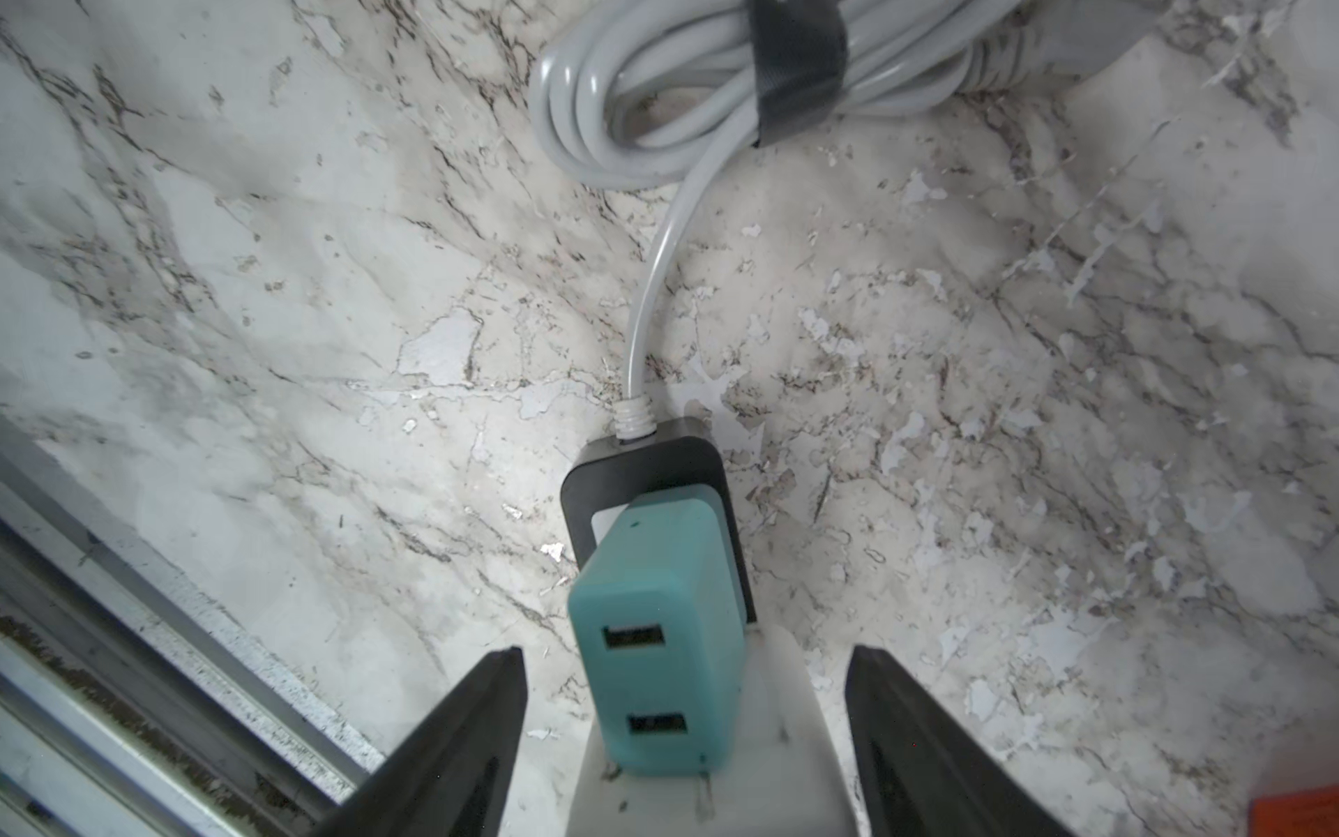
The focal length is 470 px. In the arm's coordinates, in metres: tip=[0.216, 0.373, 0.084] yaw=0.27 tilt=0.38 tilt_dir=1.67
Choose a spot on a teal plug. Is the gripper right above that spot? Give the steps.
Teal plug: pixel (657, 597)
Where the gripper would land: (676, 683)
Gap right in the picture ≈ -0.004 m
Gap up in the picture ≈ 0.021 m
Picture right, in the arm's axes = (cos(yaw), sin(yaw)) = (cos(0.27), sin(0.27)) = (0.964, 0.267)
Picture up, in the arm's axes = (-sin(yaw), cos(yaw)) = (-0.267, 0.964)
Move = gap right × picture right + gap up × picture up = -0.004 × (0.964, 0.267) + 0.021 × (-0.267, 0.964) = (-0.009, 0.019) m
Target = tip + move = (0.216, 0.373) + (-0.009, 0.019) = (0.207, 0.392) m
Distance to move = √((-0.009)² + 0.019²) = 0.021 m
Lined up (within 0.02 m)? 0.021 ≥ 0.02, so no
